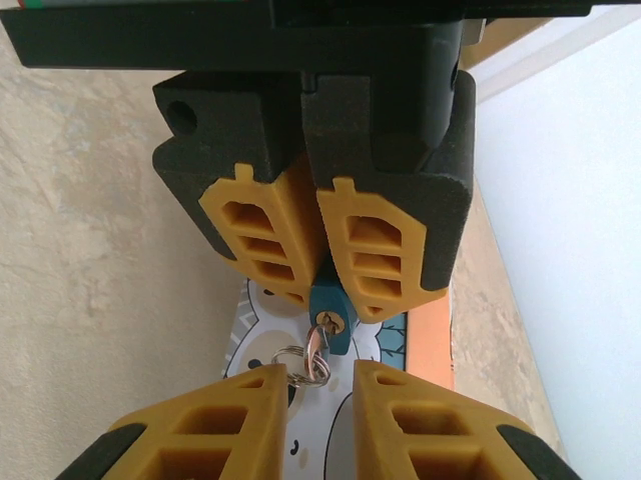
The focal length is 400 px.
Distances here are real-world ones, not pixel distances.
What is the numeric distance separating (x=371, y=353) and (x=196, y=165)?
88 millimetres

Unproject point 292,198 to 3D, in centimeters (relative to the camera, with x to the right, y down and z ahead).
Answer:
(-0.5, -0.8, 7.9)

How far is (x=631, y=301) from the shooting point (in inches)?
20.98

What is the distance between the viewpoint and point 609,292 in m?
0.549

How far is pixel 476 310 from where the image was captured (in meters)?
0.458

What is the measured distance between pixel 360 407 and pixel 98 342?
0.151 metres

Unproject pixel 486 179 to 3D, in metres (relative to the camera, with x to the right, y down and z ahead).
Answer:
(0.284, -0.098, 0.664)

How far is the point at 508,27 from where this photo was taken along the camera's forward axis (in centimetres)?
63.1

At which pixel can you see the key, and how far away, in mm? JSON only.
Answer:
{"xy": [321, 338], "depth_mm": 112}

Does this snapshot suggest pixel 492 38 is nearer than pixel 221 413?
No

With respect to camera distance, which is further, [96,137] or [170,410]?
[96,137]

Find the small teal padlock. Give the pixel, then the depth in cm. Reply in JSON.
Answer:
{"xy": [332, 322], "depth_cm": 10.9}

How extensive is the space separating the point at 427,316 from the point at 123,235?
156 millimetres

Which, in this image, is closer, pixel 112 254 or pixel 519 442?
pixel 519 442

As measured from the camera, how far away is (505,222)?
25.41 inches

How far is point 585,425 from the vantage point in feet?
1.896

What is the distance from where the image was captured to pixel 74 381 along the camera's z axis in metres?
0.172

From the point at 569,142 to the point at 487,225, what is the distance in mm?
179

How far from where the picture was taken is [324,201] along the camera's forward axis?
7.1 cm
